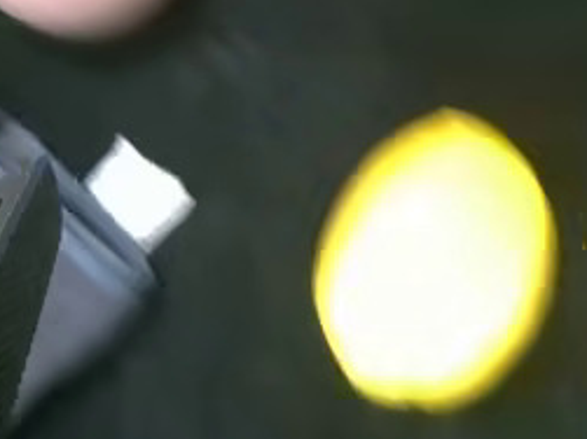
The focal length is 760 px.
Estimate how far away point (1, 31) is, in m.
0.252
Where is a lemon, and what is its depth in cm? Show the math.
Position in the image: (436, 258)
Edges: (355, 389), (516, 148)
Apparent size = √((516 − 355)² + (389 − 148)²) = 290 px
Actual size ≈ 8.1 cm
Depth = focal length × actual size / apparent size = 760 × 8.1 / 290 = 21.2 cm
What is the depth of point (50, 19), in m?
0.231
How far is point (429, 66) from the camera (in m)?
0.249
